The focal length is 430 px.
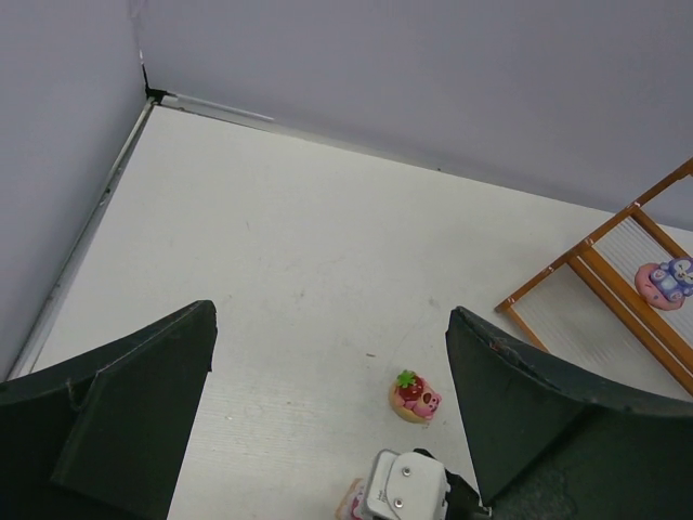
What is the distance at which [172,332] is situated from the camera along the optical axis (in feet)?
0.369

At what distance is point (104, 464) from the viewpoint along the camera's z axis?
0.265 ft

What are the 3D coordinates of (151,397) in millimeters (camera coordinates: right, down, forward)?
(-46, 31, 100)

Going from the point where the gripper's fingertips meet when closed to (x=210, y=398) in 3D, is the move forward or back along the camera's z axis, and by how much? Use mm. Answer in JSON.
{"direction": "forward", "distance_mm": 354}

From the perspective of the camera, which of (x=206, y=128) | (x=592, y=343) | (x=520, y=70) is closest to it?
(x=520, y=70)

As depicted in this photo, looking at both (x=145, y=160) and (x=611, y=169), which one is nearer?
(x=145, y=160)

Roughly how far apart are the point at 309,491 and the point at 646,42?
0.699 metres

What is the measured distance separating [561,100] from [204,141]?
21.98 inches

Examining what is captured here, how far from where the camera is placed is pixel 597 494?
0.064 metres

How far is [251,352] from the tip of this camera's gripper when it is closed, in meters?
0.416

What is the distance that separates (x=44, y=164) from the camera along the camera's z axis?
0.495 metres

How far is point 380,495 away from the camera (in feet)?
0.901

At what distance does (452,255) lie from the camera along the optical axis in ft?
2.217

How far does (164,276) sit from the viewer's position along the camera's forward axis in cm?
56.2

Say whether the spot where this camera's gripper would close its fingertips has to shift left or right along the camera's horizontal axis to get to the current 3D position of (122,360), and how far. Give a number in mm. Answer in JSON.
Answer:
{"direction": "left", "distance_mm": 42}

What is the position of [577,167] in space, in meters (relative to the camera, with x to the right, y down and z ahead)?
(0.417, -0.174, 0.754)

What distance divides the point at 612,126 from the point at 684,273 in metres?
0.294

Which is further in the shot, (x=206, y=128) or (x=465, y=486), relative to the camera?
(x=206, y=128)

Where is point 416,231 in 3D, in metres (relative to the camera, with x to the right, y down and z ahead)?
(0.115, -0.054, 0.684)

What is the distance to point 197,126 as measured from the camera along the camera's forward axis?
2.270ft

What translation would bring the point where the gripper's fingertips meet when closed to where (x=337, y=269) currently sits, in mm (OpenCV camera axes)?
(-5, -11, 472)

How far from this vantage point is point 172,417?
0.112m

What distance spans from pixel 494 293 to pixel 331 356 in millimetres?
279

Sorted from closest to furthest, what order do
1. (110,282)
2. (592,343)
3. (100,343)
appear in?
(100,343) → (110,282) → (592,343)

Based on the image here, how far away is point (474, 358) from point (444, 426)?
1.551ft

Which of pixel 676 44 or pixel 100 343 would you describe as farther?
pixel 676 44

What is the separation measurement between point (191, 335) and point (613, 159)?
2.666 feet
